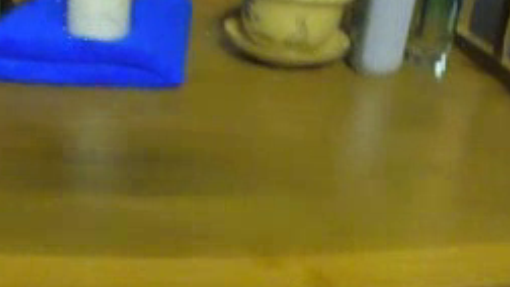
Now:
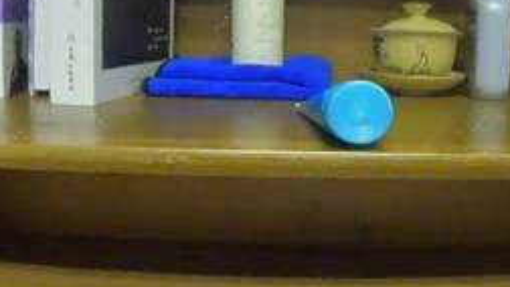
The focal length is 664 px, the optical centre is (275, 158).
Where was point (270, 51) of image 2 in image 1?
[114, 11]
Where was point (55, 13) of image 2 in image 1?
out of view
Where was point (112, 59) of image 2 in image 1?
out of view
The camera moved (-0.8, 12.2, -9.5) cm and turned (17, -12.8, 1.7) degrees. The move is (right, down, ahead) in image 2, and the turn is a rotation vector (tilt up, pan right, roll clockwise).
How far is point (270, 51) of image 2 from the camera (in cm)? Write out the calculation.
Match in image 1: (114, 11)
Lens distortion: too large to triangulate
Depth by eye: about 54.0 cm
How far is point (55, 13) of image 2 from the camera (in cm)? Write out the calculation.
Match in image 1: out of view, so can't triangulate
Depth by eye: about 42.6 cm
